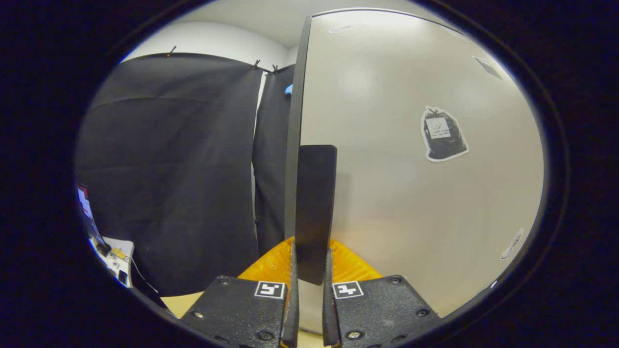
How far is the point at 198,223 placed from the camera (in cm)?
49.9

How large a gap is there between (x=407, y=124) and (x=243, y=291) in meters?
0.177

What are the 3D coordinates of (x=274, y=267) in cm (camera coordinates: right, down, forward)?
(-2.3, 6.8, 8.8)

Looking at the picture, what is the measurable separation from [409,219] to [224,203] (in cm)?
64.0

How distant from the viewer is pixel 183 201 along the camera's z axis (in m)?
0.460

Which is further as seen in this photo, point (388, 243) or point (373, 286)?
point (388, 243)

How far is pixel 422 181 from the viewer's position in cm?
11.4

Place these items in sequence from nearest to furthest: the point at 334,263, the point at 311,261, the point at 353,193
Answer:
the point at 334,263, the point at 311,261, the point at 353,193

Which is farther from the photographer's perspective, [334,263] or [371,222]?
[371,222]

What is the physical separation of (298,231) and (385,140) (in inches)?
4.57

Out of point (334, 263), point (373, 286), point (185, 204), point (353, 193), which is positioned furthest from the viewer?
point (185, 204)

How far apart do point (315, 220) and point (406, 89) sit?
0.160 meters

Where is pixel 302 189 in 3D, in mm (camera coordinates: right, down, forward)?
(-5, 12, 119)

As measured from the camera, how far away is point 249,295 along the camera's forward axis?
0.051 metres

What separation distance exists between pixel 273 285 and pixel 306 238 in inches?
2.39

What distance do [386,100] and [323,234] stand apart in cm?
14.6

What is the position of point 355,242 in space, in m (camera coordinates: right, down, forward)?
(0.047, 0.076, 0.146)

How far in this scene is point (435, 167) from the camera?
0.349 ft

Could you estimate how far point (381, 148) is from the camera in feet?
0.442

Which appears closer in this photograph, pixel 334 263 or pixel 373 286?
pixel 373 286

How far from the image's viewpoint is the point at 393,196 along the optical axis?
12.8cm

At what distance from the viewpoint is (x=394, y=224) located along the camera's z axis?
12.6cm

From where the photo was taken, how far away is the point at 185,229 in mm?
449
